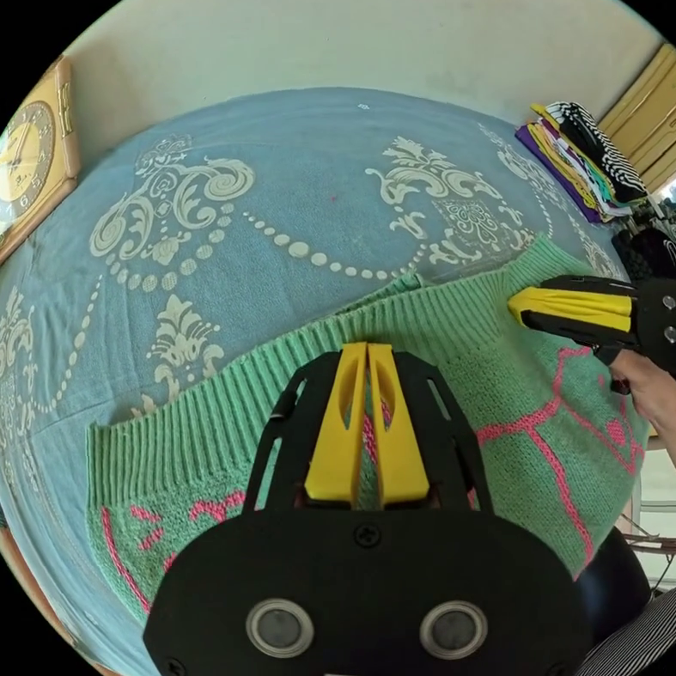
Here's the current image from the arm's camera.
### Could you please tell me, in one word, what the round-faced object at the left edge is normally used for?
Timekeeping

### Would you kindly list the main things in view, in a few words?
Knitted garment, patterned bedspread, clock, folded fabrics, two grippers, a hand.

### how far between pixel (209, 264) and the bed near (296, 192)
0.149m

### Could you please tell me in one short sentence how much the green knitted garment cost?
I'm afraid I can't tell its price from the photo.

